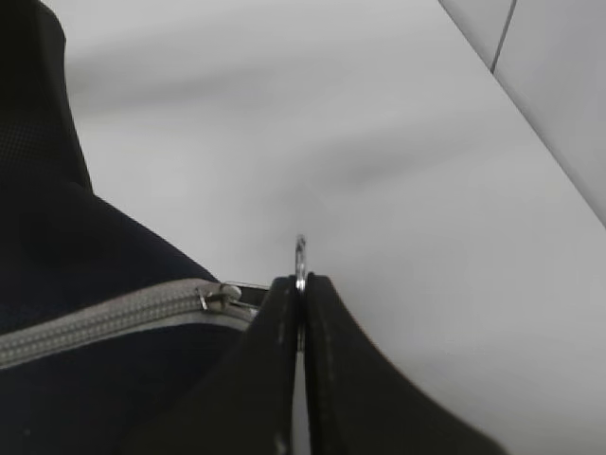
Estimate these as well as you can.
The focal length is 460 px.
Q: is pixel x=420, y=28 closer than 30 cm to the camera
Yes or no?
A: no
Q: Give me the depth of pixel x=550, y=301. I need it in centimetres. Just the number.
A: 30.9
Q: Which is farther away in this picture, pixel x=423, y=215 or pixel x=398, y=81?
A: pixel x=398, y=81
